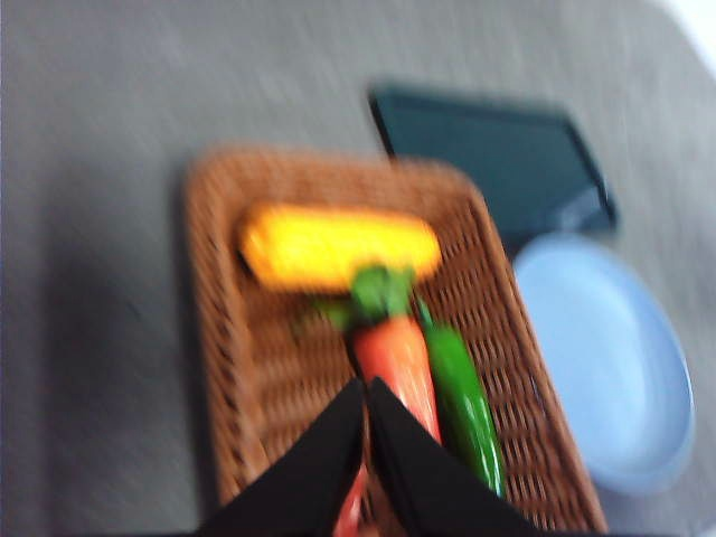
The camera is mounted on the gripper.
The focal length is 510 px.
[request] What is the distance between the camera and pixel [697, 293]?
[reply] About 0.563 meters
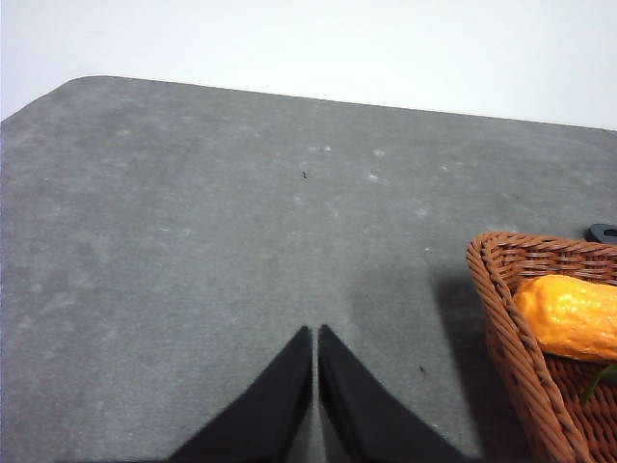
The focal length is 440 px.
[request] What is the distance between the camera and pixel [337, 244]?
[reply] About 0.380 meters
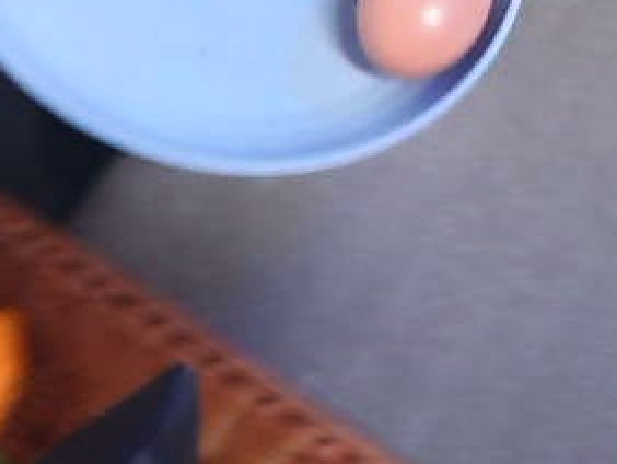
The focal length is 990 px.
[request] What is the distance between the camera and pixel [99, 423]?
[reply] About 0.113 meters
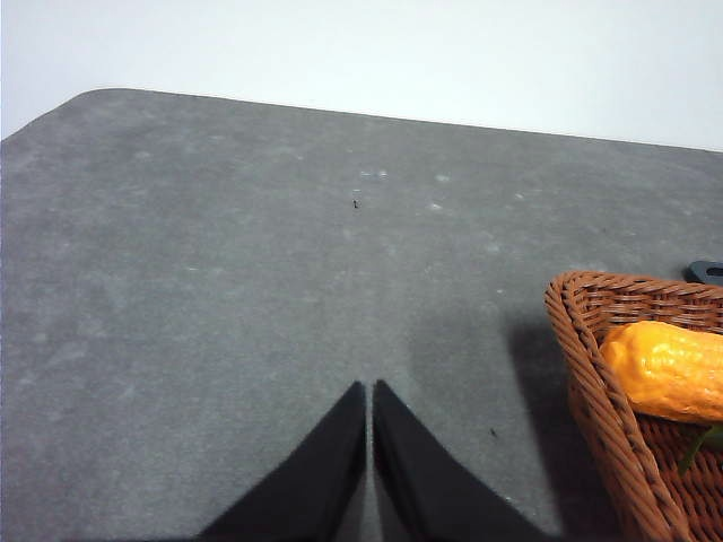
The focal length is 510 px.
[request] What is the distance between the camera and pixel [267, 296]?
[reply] About 0.350 meters
